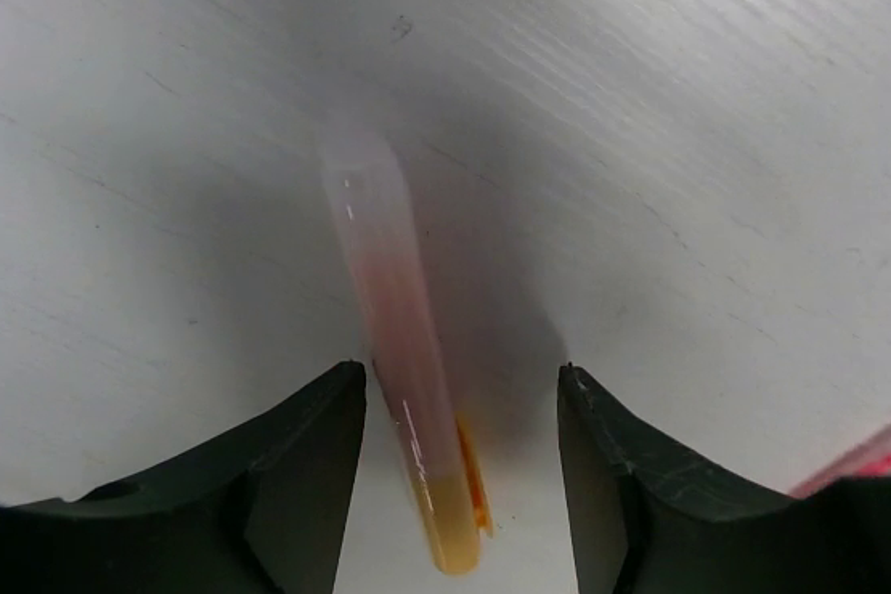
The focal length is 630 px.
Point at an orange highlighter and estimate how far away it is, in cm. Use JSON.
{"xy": [366, 188], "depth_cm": 13.0}
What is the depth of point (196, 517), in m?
0.066
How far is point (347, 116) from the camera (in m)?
0.121
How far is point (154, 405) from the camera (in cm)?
16.5
